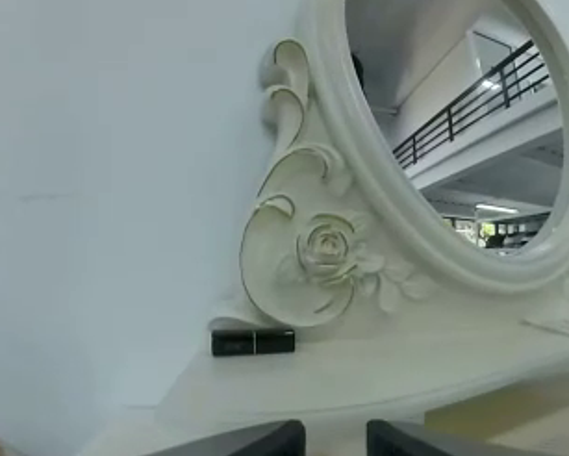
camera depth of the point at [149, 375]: 264 millimeters
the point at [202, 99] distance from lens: 297 millimeters
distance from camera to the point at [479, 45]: 2618 millimeters
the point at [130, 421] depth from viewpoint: 236 millimeters
